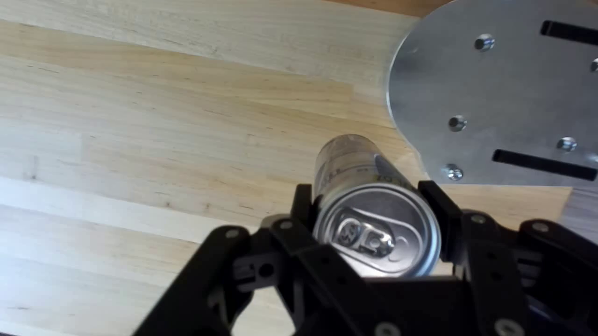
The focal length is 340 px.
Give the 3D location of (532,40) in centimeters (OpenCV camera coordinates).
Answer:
(19.4, -10.5, 28.8)

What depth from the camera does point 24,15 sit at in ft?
1.088

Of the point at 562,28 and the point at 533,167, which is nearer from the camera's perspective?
the point at 562,28

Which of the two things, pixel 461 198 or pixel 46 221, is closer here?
pixel 461 198

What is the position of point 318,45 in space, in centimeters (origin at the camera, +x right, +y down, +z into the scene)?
(1.5, -11.2, 31.9)

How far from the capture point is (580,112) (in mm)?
301

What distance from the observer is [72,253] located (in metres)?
0.405

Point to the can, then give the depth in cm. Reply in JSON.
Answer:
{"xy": [379, 227], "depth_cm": 13.8}

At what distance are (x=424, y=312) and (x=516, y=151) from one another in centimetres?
29.1

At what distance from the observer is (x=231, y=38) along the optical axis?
1.061 feet

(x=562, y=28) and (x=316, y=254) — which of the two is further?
(x=562, y=28)

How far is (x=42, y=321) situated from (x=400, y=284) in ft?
1.728

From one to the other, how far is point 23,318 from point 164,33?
1.351 ft

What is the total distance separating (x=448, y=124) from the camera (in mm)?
312

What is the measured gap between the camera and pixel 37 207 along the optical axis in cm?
39.0

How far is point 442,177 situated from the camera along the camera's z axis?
326 millimetres

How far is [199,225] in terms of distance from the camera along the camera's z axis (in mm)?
381

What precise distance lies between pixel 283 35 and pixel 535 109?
23.7cm
